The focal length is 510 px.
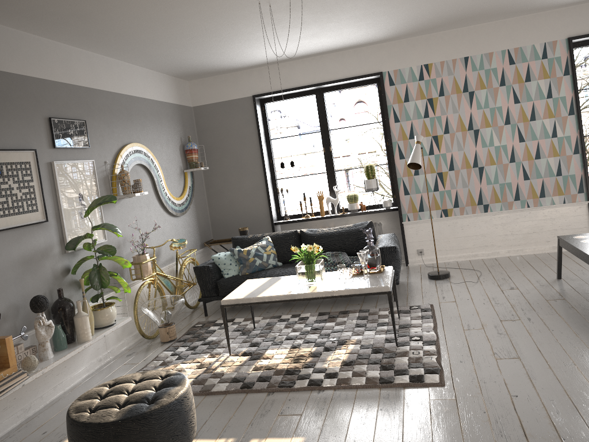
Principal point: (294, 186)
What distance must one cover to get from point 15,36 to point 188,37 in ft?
5.25

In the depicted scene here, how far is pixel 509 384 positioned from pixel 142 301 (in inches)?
149

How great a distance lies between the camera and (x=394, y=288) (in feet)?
15.4

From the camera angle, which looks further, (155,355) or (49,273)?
(155,355)

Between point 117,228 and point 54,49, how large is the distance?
5.67 ft

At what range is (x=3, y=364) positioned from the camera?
3388 mm

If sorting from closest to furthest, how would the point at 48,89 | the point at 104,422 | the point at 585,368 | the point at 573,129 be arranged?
the point at 104,422 → the point at 585,368 → the point at 48,89 → the point at 573,129

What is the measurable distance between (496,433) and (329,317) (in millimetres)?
2449

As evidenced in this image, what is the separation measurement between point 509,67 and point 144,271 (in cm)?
502

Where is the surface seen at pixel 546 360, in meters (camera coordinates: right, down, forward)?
(1.71, 1.19, 3.47)

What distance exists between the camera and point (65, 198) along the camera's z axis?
449cm

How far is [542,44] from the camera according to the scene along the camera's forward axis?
6.33m

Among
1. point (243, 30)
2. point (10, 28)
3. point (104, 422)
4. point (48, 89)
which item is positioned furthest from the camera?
point (243, 30)

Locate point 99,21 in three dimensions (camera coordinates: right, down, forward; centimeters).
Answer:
(-165, -139, 430)

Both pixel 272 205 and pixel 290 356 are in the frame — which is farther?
pixel 272 205

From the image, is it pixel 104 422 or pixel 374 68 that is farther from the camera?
pixel 374 68

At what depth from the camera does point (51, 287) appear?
4.20m

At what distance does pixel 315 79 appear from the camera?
7.00 metres

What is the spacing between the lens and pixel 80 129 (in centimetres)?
481

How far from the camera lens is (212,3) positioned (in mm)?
4268

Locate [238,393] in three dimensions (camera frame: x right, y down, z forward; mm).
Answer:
(-397, 1485, 3640)

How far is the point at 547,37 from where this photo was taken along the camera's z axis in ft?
20.7

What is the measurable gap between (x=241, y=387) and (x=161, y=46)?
3.51 meters
